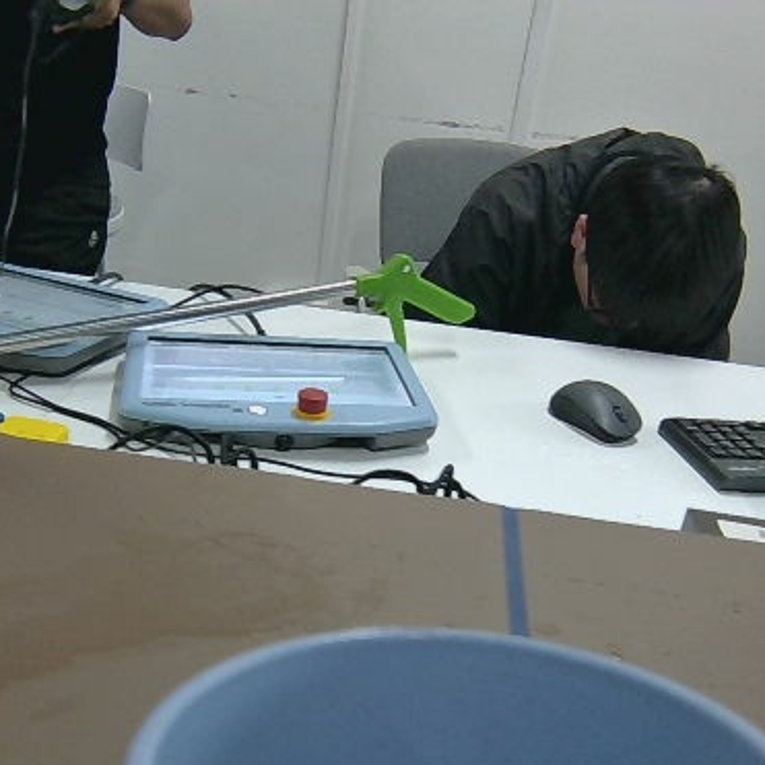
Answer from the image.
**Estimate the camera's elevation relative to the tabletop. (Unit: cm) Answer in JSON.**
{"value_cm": 28}

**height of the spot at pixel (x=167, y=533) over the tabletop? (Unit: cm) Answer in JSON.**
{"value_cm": 0}

